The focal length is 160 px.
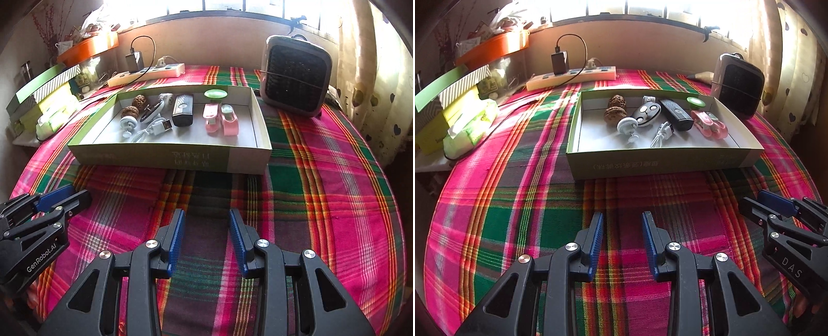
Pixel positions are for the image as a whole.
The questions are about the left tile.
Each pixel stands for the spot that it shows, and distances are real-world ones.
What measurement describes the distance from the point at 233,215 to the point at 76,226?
0.516 feet

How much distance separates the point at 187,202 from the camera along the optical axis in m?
0.14

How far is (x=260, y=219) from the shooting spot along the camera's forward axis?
124mm

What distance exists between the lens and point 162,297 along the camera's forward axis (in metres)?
0.09

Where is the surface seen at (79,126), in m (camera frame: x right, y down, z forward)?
(-0.270, -0.100, 0.247)

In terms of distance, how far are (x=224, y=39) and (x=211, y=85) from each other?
0.38 metres

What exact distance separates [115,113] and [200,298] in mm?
299

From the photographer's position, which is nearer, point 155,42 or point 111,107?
point 111,107

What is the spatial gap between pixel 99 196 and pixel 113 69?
0.64 m

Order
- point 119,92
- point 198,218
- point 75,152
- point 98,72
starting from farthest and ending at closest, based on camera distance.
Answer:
point 98,72 → point 119,92 → point 75,152 → point 198,218

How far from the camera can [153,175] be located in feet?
0.52

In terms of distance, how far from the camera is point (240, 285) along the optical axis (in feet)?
0.30

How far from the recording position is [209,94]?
0.665 ft

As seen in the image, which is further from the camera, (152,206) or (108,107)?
(108,107)

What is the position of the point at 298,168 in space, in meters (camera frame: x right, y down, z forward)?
(0.103, -0.005, 0.156)

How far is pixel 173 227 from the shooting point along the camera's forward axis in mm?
93

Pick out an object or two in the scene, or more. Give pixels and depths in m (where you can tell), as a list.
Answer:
- shallow green-sided cardboard box (155, 155): 0.144 m
- black remote (183, 110): 0.193 m
- grey heater (295, 77): 0.180 m
- white USB cable (155, 128)

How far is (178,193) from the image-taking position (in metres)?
0.14
